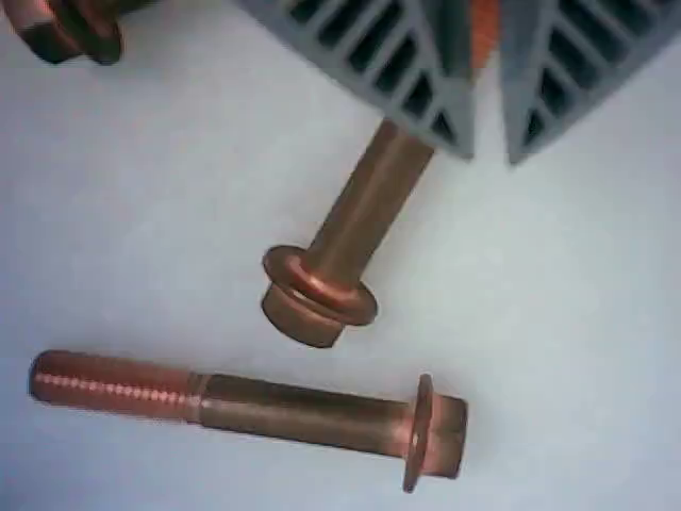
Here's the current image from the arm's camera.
What's the range from the camera to the spot at (679, 272)? Answer in mm. Tell me briefly.
Maybe 181 mm.
What is the distance between the camera and the spot at (362, 336)? Answer in mm. Tell me briefly.
Its depth is about 169 mm.
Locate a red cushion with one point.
I don't see the red cushion anywhere in the frame.
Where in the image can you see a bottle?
There isn't a bottle in this view.
